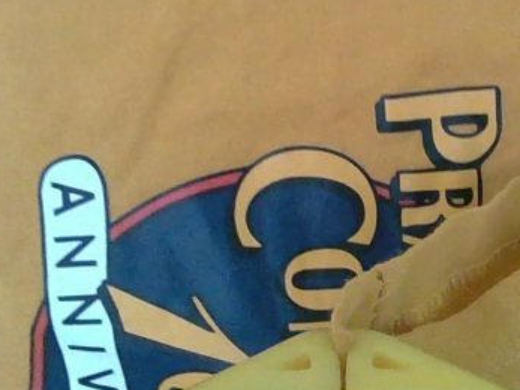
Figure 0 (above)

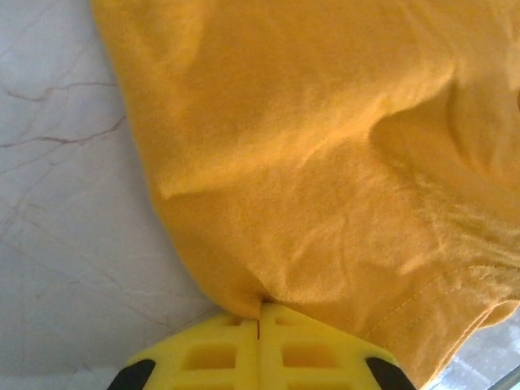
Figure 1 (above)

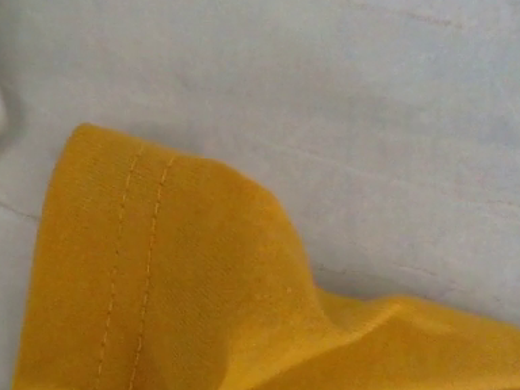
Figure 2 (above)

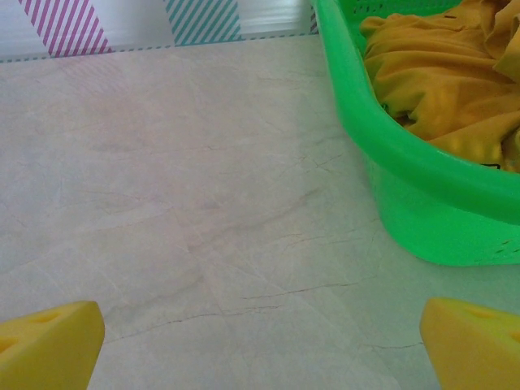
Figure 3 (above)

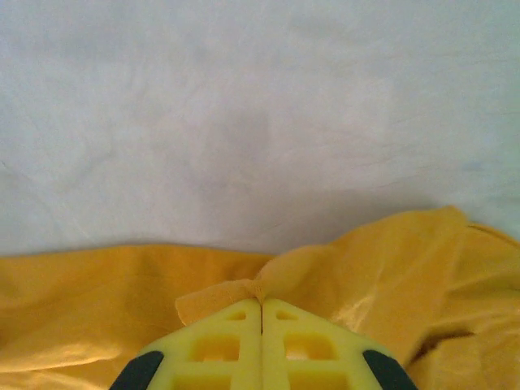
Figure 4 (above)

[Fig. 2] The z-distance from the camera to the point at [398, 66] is 12.0 cm.
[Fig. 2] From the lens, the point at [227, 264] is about 9.8 cm away.
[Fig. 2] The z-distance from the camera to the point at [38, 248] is 9.8 cm.
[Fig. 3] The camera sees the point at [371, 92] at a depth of 13.3 cm.
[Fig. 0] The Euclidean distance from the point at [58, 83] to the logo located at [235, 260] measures 7.1 cm.
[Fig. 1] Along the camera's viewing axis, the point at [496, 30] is 12.3 cm out.
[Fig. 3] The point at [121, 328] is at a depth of 16.9 cm.
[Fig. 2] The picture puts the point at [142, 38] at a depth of 10.7 cm.
